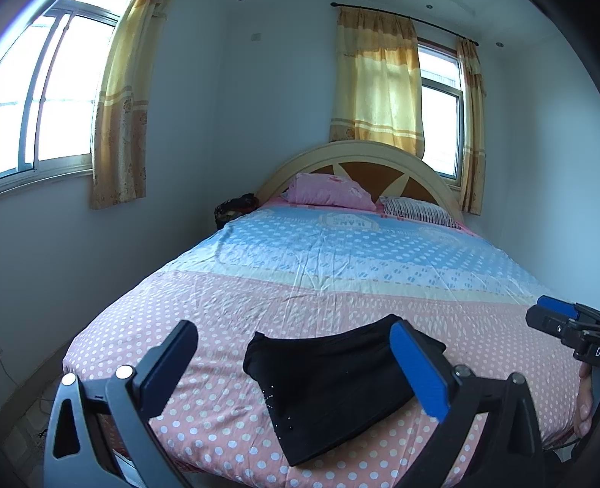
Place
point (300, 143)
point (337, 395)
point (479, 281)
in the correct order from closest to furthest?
point (337, 395) → point (479, 281) → point (300, 143)

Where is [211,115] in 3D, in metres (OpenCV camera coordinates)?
(-0.808, -1.205, 1.816)

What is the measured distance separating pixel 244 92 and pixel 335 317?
2146mm

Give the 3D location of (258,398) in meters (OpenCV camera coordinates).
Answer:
(-0.053, 0.199, 0.251)

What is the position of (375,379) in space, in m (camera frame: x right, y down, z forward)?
(0.104, 0.182, 0.267)

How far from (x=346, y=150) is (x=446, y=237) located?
109.2 centimetres

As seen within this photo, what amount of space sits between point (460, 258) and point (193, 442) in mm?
1072

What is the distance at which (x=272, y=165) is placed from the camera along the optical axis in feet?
6.52

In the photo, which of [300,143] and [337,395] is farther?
[300,143]

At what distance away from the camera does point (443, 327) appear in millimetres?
411

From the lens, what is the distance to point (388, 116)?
5.633ft

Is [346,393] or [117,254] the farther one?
[117,254]

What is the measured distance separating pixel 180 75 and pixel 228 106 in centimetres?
65.2

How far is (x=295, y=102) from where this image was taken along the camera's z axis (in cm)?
179.6

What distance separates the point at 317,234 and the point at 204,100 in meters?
1.66

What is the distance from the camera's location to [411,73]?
1517 mm

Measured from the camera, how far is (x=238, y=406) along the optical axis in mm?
232

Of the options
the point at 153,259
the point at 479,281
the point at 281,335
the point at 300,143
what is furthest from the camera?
the point at 300,143

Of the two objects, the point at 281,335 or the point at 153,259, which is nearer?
the point at 281,335

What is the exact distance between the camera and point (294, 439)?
0.568 feet

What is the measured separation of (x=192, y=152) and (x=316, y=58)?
4.605 feet

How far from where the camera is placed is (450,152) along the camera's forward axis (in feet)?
5.92

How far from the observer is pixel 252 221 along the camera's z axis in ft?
3.64
